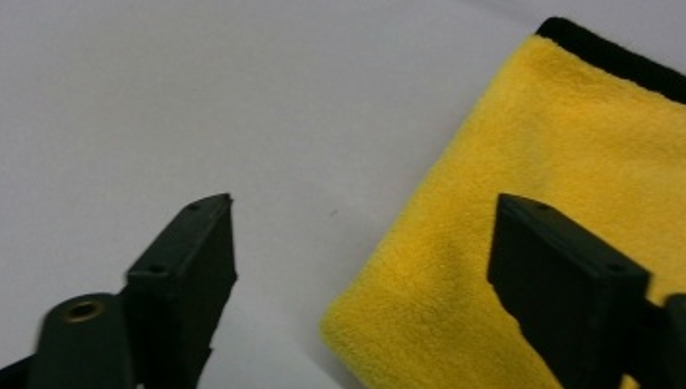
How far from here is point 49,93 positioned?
219 mm

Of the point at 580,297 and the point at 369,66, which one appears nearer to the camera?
the point at 580,297

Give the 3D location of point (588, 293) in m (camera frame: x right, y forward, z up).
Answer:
(0.039, 0.068, -0.016)

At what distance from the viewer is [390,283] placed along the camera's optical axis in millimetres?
130

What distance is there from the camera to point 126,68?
224mm

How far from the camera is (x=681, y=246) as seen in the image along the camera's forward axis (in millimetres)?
140

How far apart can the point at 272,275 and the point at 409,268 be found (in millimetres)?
52

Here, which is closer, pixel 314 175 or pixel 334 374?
pixel 334 374

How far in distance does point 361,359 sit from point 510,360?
41mm

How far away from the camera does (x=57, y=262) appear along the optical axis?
163mm

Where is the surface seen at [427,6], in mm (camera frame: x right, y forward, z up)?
(46, 230, 102)

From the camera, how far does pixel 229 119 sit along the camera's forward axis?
197 mm

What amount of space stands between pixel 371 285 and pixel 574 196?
0.079m

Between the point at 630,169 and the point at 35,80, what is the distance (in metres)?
0.289

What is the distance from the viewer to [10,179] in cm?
18.9

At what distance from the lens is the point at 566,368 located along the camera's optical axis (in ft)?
0.241

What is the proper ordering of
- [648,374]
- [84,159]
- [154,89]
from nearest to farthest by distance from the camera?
[648,374]
[84,159]
[154,89]

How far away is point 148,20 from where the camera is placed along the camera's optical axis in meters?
0.247

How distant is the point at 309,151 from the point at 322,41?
0.243 ft

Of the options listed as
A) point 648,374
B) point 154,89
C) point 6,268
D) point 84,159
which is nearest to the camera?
point 648,374

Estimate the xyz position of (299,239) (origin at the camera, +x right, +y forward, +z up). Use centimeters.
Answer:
(-1.7, 16.1, -1.7)

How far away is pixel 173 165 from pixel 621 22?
22.5 cm

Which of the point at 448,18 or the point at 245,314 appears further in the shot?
the point at 448,18
